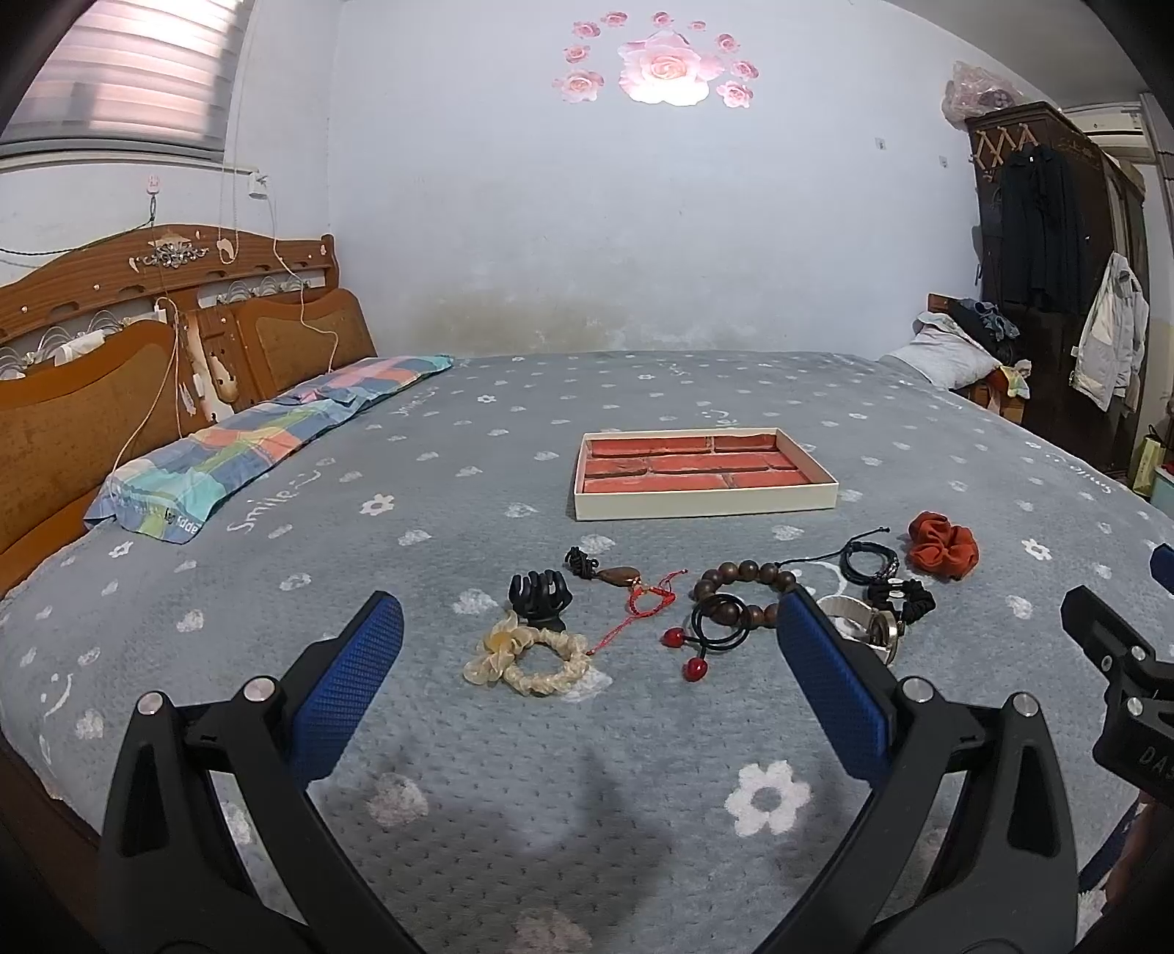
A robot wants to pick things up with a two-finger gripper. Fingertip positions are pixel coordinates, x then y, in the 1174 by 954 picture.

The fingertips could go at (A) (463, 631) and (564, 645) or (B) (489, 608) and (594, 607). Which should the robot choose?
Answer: B

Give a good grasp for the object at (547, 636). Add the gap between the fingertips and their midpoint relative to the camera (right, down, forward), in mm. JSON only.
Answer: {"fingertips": [[479, 636], [594, 649]], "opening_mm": 90, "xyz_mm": [-39, 131, 320]}

